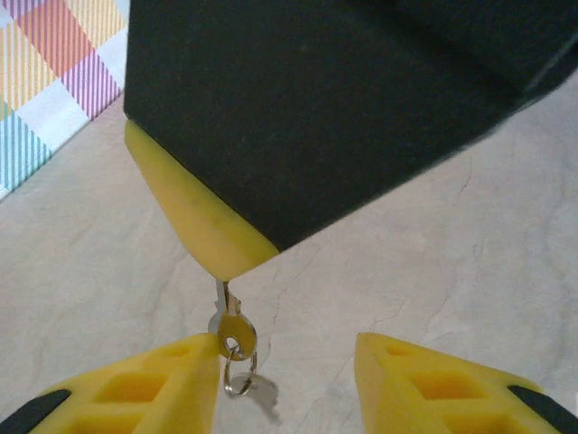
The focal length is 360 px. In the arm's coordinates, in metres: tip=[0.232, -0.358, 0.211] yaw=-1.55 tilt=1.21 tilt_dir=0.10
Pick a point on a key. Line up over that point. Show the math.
Key: at (262, 398)
Spot straight below the gripper: (286, 352)
Offset right in the image ~ -0.056 m
Offset up in the image ~ 0.042 m (as if seen from straight overhead; perspective puts the point's pixel below the landing spot)
Image right, in the arm's axes = (cos(yaw), sin(yaw)) = (cos(-1.55), sin(-1.55)) = (0.021, -1.000)
Image up, in the arm's axes = (-sin(yaw), cos(yaw)) = (1.000, 0.021)
Move = offset right * image right + offset up * image up = -0.056 * (0.021, -1.000) + 0.042 * (1.000, 0.021) = (0.041, 0.057) m
New position = tip + move = (0.232, -0.358) + (0.041, 0.057) = (0.273, -0.301) m
Length of the move = sqrt(0.041**2 + 0.057**2) = 0.070 m
Lined up already (within 0.02 m)? 0.070 >= 0.02, so no
